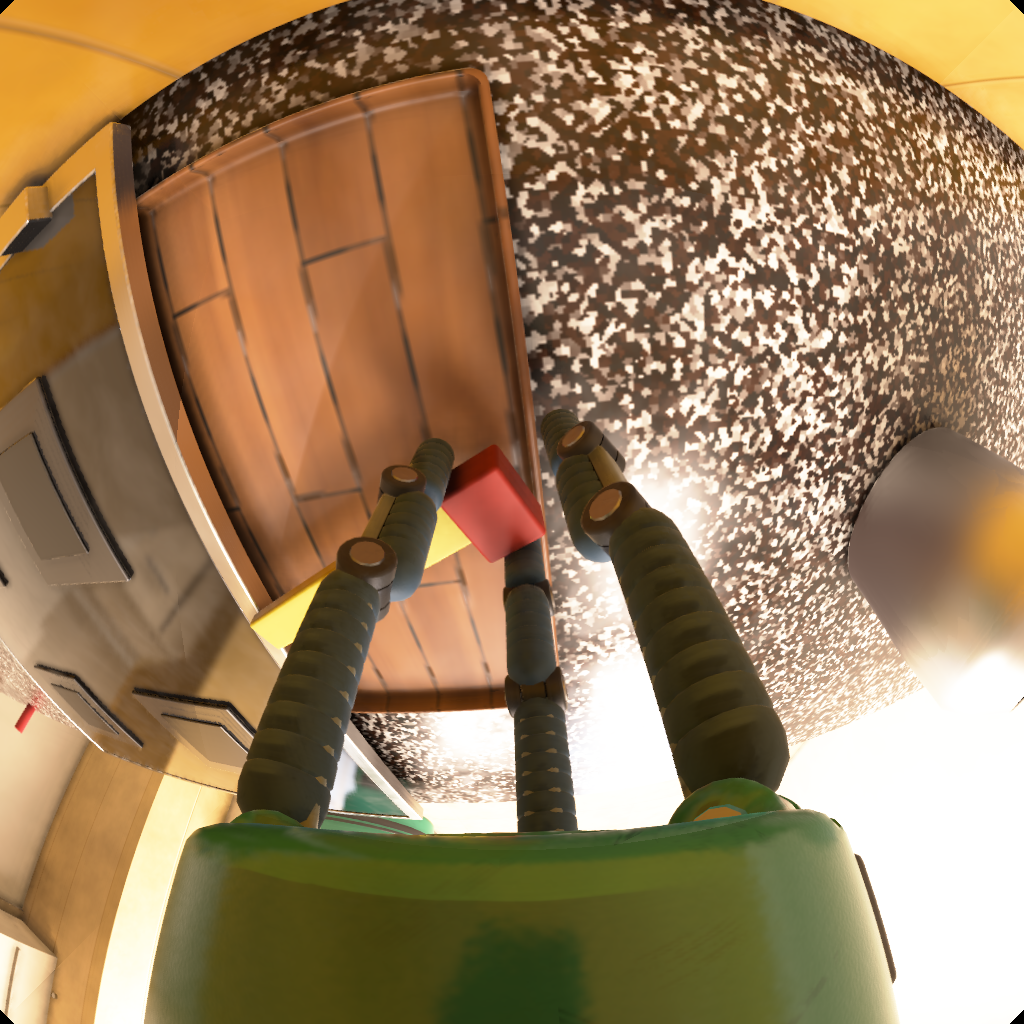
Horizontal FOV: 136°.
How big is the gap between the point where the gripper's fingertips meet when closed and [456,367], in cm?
5.9

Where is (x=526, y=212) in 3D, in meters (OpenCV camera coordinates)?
(0.006, -0.122, 0.146)

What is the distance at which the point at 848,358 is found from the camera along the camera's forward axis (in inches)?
6.86

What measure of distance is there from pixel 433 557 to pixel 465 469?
0.04m

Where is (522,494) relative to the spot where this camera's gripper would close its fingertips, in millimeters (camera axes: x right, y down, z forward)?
(6, 3, -6)

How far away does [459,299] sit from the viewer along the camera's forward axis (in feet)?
0.53

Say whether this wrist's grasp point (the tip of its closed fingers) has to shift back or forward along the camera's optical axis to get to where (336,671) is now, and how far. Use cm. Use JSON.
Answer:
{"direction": "back", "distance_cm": 9.5}

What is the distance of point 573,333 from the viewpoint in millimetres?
174

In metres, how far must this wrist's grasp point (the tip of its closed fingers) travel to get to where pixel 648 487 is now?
0.09

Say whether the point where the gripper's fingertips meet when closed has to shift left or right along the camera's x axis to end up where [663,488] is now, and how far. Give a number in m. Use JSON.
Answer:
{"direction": "right", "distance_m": 0.082}

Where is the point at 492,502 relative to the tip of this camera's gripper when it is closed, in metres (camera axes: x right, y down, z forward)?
(-0.005, 0.006, -0.011)

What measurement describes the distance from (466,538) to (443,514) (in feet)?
0.05

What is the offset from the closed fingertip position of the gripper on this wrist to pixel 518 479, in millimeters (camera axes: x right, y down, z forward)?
(5, -3, 1)

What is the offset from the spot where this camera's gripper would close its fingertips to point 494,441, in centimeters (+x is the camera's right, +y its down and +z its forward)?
(-0.6, -2.3, 3.1)

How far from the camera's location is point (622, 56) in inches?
4.08

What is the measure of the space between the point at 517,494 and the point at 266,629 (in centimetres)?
16.3

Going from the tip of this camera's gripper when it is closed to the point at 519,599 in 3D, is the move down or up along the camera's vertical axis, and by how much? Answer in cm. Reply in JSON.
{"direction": "down", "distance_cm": 4.0}

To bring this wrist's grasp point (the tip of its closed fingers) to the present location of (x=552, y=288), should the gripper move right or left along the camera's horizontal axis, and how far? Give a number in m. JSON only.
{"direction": "right", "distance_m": 0.019}

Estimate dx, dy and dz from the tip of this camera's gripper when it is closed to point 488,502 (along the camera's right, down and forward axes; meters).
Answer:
(-0.006, 0.006, -0.011)

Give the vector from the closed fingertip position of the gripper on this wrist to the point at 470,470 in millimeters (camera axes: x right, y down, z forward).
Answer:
(-13, -6, -8)
